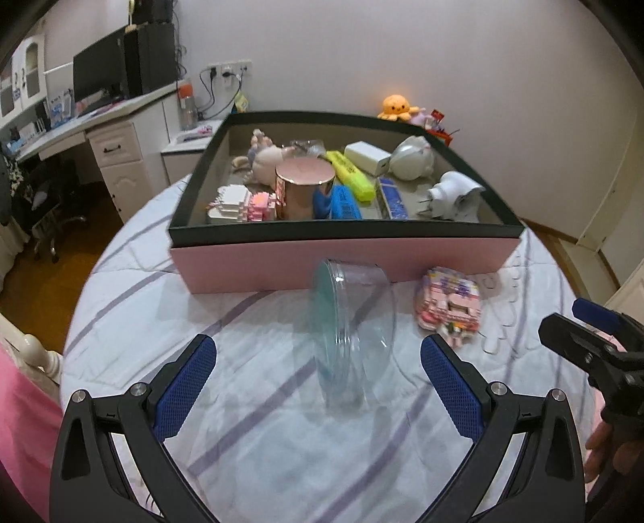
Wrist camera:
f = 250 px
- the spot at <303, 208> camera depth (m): 0.18
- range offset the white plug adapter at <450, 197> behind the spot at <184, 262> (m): 0.07
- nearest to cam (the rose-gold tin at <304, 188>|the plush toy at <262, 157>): rose-gold tin
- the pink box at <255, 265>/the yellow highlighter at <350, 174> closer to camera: pink box
